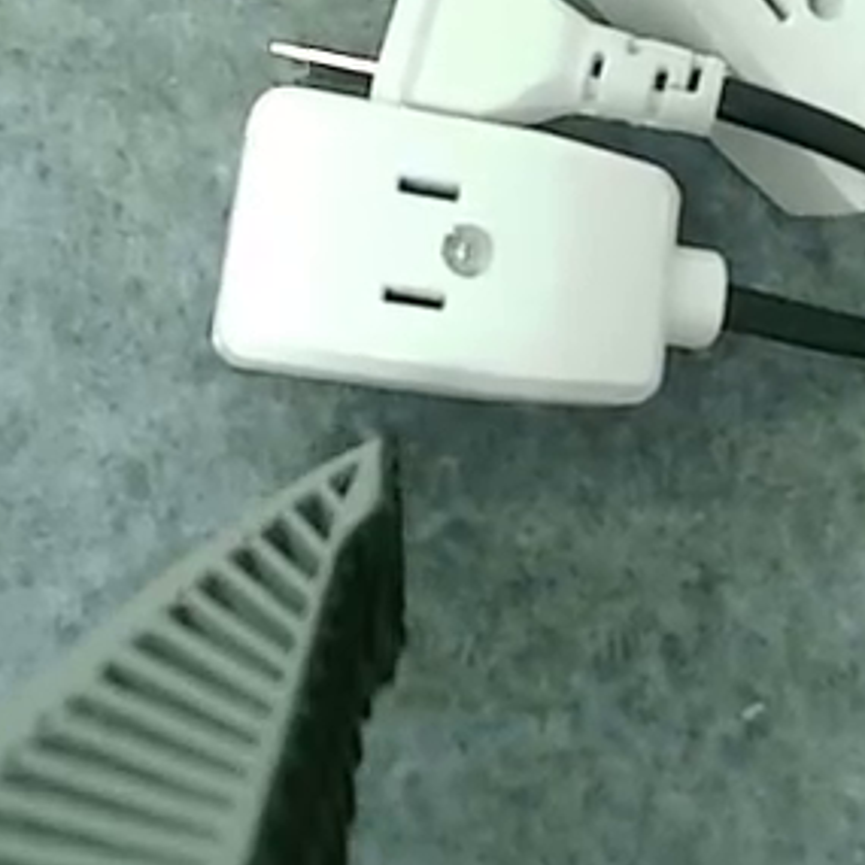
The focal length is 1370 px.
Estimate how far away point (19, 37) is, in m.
0.16
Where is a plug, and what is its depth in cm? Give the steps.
Location: (414, 250)
Edges: (232, 221), (724, 298)
Size in pixels = √((724 - 232)² + (298 - 221)²) = 498 px
True size ≈ 5.7 cm
Depth = focal length · true size / size in pixels = 1370 · 5.7 / 498 = 15.7 cm
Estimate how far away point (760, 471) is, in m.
0.17
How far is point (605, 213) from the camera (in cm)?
15.4
